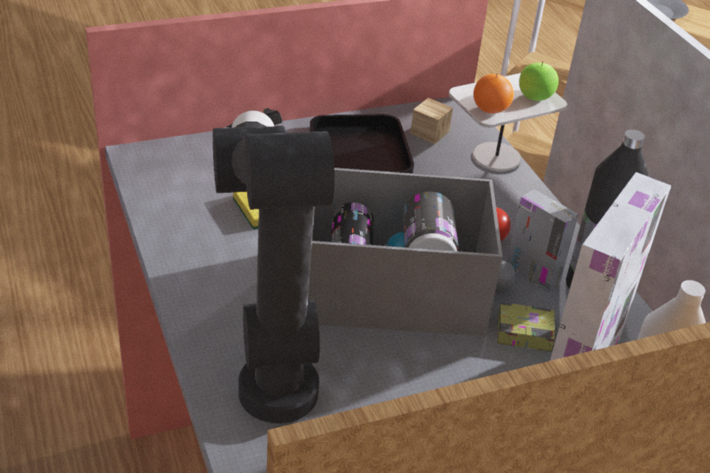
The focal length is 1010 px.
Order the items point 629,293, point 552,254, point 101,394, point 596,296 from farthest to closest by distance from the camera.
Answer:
point 101,394, point 552,254, point 629,293, point 596,296

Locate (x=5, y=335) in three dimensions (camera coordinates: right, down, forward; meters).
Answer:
(-0.961, 0.272, 2.774)

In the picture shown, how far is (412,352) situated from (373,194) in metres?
0.284

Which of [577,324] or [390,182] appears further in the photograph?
[390,182]

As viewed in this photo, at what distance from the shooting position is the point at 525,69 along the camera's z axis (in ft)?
6.300

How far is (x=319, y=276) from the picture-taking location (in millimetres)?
1566

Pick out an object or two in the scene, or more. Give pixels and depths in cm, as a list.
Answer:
- tray (367, 142): 204.5 cm
- box (541, 239): 168.7 cm

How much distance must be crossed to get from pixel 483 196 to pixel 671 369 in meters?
0.655

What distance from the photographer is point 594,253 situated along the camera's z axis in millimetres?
1335

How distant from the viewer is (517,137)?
3181 millimetres

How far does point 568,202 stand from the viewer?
242.2 cm

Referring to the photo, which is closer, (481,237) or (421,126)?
(481,237)

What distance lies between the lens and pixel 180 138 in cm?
201.3

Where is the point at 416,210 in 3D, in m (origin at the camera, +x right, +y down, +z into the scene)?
(0.099, -0.042, 1.632)

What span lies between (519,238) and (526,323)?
0.552 feet

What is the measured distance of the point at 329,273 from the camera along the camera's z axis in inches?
61.43

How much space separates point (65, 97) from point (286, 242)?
2.706m

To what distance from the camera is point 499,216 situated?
1792mm
